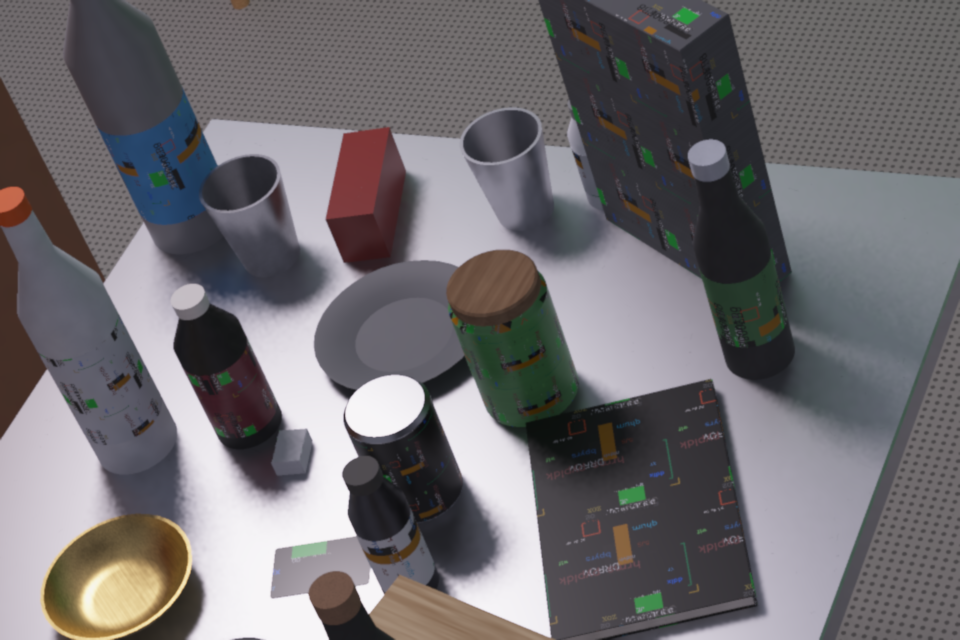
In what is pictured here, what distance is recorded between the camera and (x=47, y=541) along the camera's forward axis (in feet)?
6.95

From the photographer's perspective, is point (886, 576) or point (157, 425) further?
point (886, 576)

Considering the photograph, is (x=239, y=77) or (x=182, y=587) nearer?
(x=182, y=587)

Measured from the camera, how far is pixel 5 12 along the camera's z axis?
155.56 inches

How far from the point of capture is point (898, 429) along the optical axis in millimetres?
1956

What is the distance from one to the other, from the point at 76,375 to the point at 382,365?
0.27 meters

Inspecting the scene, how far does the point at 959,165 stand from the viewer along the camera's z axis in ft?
10.22

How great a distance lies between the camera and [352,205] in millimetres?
2240

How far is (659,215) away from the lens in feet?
6.96

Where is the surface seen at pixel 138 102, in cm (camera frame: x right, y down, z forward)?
(-31.2, -19.9, 221.7)

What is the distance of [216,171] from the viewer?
226.8cm

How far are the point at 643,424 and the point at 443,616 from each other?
30.0 cm

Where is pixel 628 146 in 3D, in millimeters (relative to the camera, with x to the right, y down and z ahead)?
(127, -149, 2083)

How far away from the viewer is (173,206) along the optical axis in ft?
7.55

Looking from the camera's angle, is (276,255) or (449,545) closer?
(449,545)

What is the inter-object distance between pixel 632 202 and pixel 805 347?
0.22 meters

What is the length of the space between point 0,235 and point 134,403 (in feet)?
1.91
